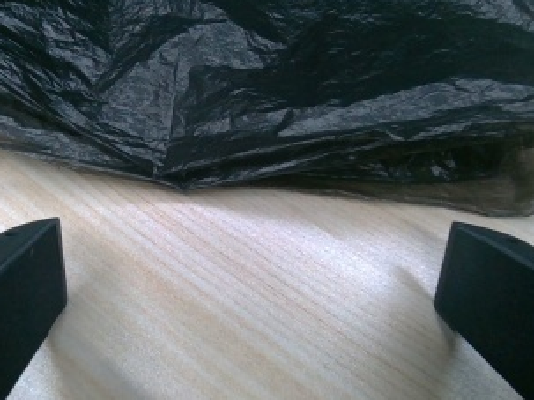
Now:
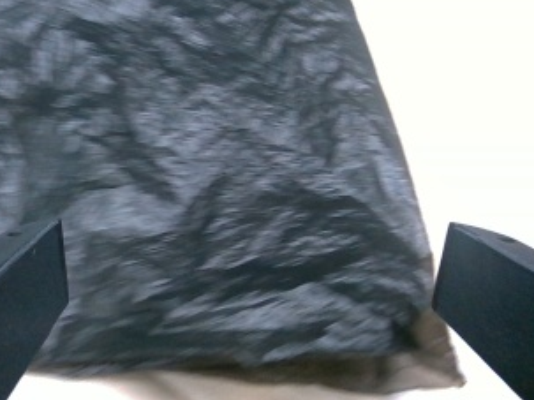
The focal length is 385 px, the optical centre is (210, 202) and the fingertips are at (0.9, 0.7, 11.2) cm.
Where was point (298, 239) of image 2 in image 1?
[428, 53]
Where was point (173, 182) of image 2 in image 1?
[275, 24]
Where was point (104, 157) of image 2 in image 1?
out of view
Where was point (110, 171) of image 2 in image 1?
[207, 10]
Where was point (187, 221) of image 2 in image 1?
[295, 54]
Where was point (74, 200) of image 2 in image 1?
[174, 35]
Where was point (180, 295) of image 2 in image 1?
[300, 105]
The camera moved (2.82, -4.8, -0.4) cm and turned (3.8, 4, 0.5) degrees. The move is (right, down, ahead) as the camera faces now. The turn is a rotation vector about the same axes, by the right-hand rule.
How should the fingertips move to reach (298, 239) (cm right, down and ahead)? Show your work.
Match in image 1: (428, 53)
Lens distortion: small
Without the rotation = (428, 53) rotated by (-3.8, -4, -0.5) degrees = (388, 85)
Shift in y = 85 - 239 = -154 px
Pixels from centre = 85 - 202 = -117 px
Depth = (focal length * move down - pixels from centre * move ahead) / shift = (385 * (-4.8) - (-117) * (-0.4)) / (-154) = (-1848 - 46.8) / (-154) = -1894.8 / (-154) = 12.3 cm
Right of the camera = (x - centre x) * depth / focal length = (298 - 210) * 12.3 / 385 = 2.8 cm
Down from the camera = (y - centre y) * depth / focal length = (239 - 202) * 12.3 / 385 = 1.2 cm
Offset = (right, down, depth) - fingertips = (2.8, 1.2, 12.3) - (0.9, 0.7, 11.2) = (1.9, 0.5, 1.1) cm
Is that point where the fingertips would close? maybe
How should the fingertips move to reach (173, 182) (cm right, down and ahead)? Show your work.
Match in image 1: (275, 24)
Lens distortion: small
Without the rotation = (275, 24) rotated by (-3.8, -4, -0.5) degrees = (245, 55)
Shift in y = 55 - 182 = -127 px
Pixels from centre = 55 - 202 = -147 px
Depth = (focal length * move down - pixels from centre * move ahead) / shift = (385 * (-4.8) - (-147) * (-0.4)) / (-127) = (-1848 - 58.8) / (-127) = -1906.8 / (-127) = 15.0 cm
Right of the camera = (x - centre x) * depth / focal length = (173 - 210) * 15.0 / 385 = -1.4 cm
Down from the camera = (y - centre y) * depth / focal length = (182 - 202) * 15.0 / 385 = -0.8 cm
Offset = (right, down, depth) - fingertips = (-1.4, -0.8, 15.0) - (0.9, 0.7, 11.2) = (-2.3, -1.5, 3.8) cm
Is that point where the fingertips would close? no
